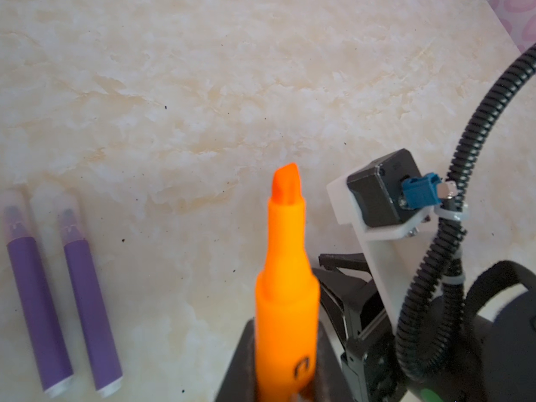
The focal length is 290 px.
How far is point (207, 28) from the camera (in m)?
0.35
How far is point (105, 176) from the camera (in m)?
0.24
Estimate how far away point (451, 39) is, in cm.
51.4
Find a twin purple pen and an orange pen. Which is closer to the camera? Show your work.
Twin purple pen: pixel (53, 364), depth ≈ 18.0 cm
Orange pen: pixel (297, 364), depth ≈ 6.6 cm
Compare the depths: 6.6 < 18.0
Answer: orange pen
